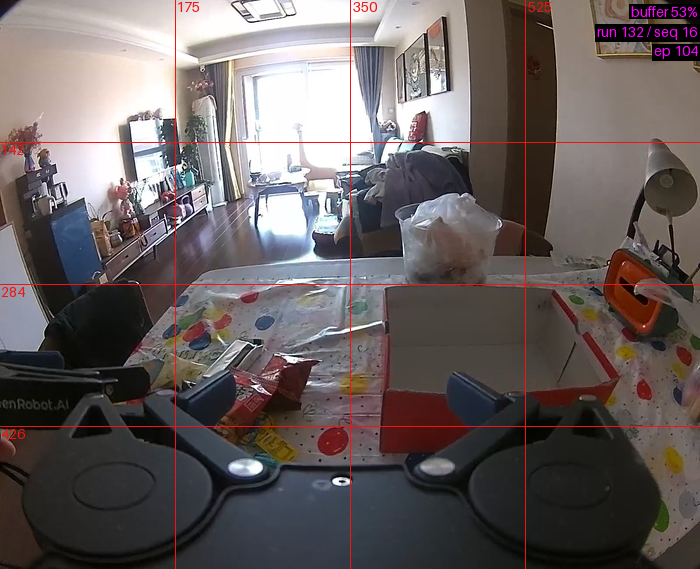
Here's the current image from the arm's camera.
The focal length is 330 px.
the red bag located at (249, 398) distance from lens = 37 cm
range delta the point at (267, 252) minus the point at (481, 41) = 145 cm
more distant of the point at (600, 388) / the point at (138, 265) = The point at (138, 265)
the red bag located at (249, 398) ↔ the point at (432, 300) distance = 29 cm
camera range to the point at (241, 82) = 392 cm
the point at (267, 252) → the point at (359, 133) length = 254 cm
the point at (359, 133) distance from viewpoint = 431 cm
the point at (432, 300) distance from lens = 47 cm
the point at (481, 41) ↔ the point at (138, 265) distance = 356 cm
